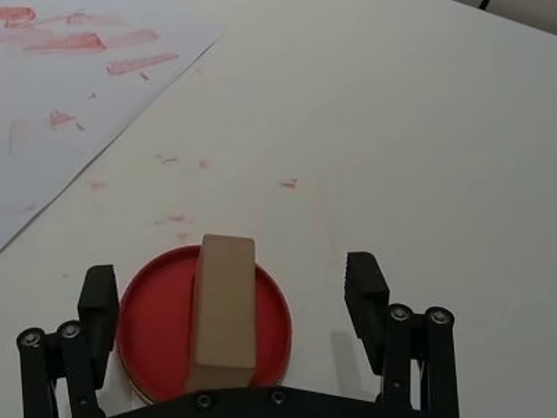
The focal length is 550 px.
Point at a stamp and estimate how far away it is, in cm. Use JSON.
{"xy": [225, 314], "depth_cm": 16.4}
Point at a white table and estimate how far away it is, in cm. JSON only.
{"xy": [427, 121], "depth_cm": 30.3}
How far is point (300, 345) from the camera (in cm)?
20.6
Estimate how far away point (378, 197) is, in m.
0.260
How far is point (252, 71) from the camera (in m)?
0.314
